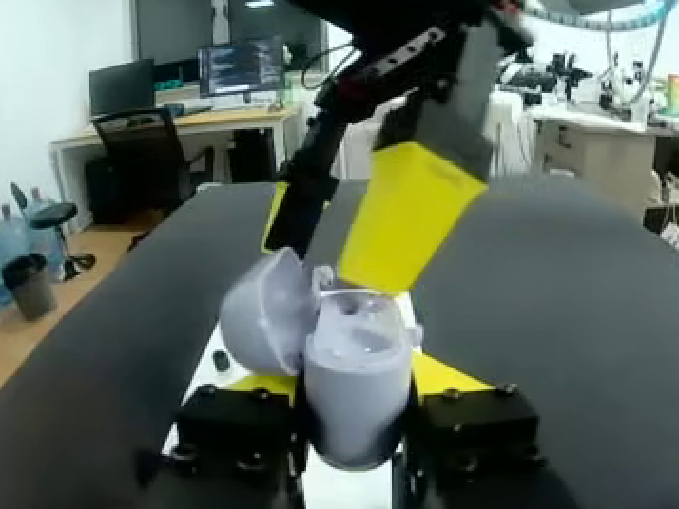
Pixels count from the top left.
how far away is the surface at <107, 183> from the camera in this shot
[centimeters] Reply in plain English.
It's roughly 259.1 centimetres from the lens.
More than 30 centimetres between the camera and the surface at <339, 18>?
no
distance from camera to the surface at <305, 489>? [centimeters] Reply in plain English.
Looks like 18.1 centimetres.
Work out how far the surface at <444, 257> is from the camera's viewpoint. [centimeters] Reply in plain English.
Its depth is about 41.2 centimetres.
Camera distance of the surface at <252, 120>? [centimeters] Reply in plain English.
Close to 195.8 centimetres.
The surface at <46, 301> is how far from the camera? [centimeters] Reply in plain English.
160.5 centimetres.
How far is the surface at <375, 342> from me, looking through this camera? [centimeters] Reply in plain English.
9.1 centimetres.
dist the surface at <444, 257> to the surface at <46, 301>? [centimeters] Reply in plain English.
That's roughly 199.1 centimetres.
